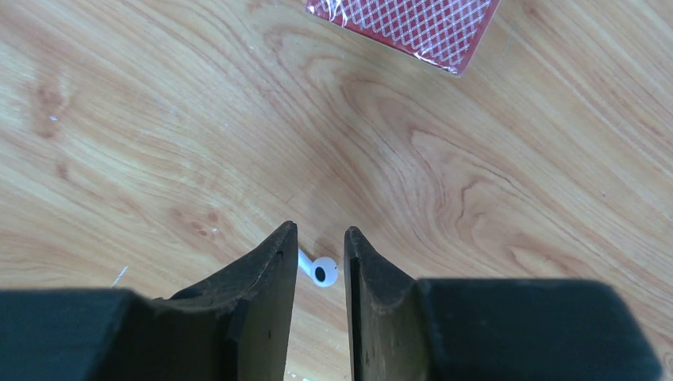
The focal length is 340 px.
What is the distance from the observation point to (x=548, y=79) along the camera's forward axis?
14.9 cm

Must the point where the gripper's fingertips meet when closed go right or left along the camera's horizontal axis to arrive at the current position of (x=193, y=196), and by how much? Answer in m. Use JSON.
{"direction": "left", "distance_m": 0.066}

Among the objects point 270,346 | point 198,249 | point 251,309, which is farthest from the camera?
point 198,249

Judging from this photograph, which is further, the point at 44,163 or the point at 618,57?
the point at 44,163

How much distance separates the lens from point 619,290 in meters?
0.187

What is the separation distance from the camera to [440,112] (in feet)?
0.510

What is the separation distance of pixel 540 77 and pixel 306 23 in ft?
0.344

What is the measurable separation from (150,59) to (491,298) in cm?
16.8

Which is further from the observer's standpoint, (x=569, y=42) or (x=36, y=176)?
(x=36, y=176)

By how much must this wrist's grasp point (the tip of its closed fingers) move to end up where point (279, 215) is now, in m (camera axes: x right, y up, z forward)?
(-0.022, 0.004, 0.027)

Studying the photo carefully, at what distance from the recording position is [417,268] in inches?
7.30

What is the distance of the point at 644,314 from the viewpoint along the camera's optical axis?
0.192 meters

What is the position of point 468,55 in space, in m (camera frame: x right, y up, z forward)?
(0.051, 0.050, 0.128)

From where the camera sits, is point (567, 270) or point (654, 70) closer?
point (654, 70)

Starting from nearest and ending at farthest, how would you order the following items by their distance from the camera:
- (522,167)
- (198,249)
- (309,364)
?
(522,167), (198,249), (309,364)

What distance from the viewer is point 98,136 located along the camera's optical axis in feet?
0.539

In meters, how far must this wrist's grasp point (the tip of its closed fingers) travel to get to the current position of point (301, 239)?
0.035

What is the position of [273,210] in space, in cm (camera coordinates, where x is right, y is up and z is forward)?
(-3.1, -1.1, 17.6)

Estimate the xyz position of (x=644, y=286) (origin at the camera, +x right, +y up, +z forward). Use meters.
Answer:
(0.171, -0.054, 0.185)

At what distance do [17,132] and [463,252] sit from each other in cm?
23.3

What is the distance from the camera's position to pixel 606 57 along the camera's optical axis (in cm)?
14.5

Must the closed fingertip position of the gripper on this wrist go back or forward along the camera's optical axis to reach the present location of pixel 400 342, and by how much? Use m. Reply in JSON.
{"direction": "back", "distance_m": 0.105}

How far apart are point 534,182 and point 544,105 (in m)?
0.038

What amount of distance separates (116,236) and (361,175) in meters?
0.137

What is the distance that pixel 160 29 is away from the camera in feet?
0.481

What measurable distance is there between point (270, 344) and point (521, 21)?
156mm

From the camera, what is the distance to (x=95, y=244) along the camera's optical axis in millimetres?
186
